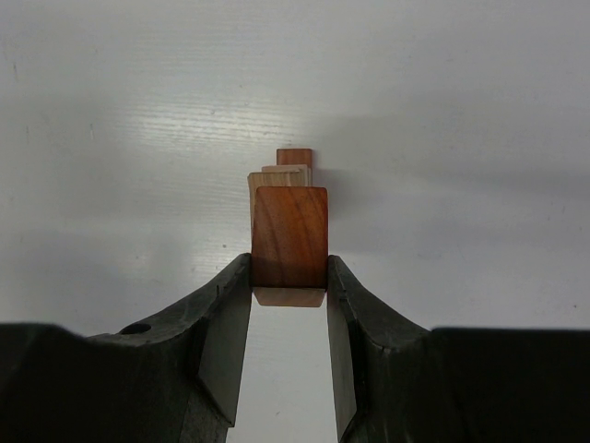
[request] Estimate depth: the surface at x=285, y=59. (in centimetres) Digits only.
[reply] 30.8
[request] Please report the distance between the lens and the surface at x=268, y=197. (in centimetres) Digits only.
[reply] 14.9
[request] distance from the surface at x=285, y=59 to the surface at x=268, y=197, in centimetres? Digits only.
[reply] 20.4
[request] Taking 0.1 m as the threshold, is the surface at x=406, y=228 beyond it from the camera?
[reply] yes
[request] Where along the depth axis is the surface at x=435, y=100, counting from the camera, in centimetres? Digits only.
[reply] 30.4
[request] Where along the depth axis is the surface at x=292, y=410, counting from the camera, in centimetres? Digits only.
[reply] 36.2
